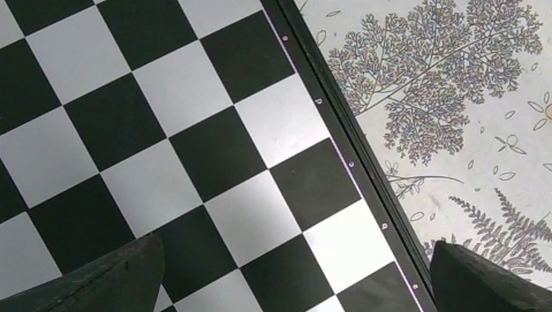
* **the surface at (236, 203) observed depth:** 242 mm.
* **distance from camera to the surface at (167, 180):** 239 mm.
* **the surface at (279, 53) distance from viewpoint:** 251 mm.
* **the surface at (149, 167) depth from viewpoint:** 239 mm.
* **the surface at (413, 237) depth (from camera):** 248 mm.
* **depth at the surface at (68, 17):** 241 mm.
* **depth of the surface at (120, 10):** 244 mm.
